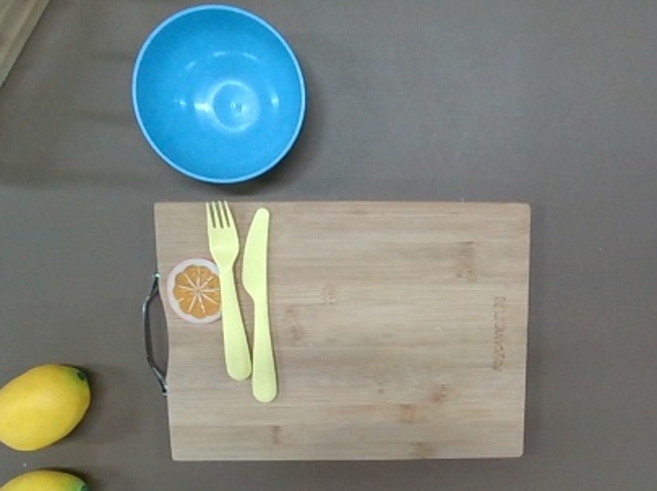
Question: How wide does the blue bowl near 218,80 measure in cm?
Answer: 13.2 centimetres

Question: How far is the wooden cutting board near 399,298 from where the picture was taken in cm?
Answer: 56.2 centimetres

